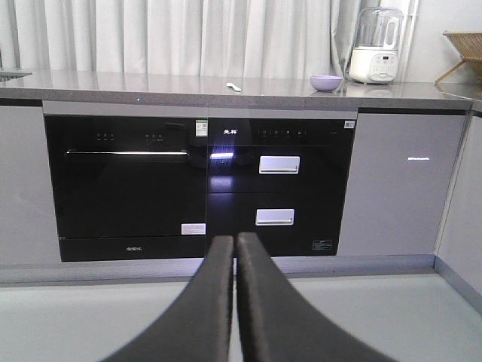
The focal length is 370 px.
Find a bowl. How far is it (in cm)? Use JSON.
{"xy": [325, 83], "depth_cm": 150.5}
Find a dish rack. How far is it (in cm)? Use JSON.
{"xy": [468, 41], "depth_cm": 185.8}
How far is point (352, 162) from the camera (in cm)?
154.1
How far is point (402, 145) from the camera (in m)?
1.53
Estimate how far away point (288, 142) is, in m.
1.49
